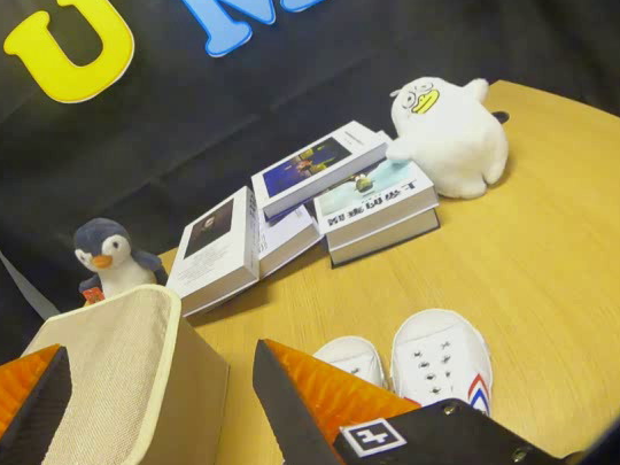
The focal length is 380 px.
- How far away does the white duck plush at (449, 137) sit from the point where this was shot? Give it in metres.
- 0.497 m
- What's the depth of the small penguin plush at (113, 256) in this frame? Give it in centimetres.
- 57.1 cm
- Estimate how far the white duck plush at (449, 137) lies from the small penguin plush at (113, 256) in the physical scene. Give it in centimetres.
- 57.3 cm
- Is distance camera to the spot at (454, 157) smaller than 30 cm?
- No
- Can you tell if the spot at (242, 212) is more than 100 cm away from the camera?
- No
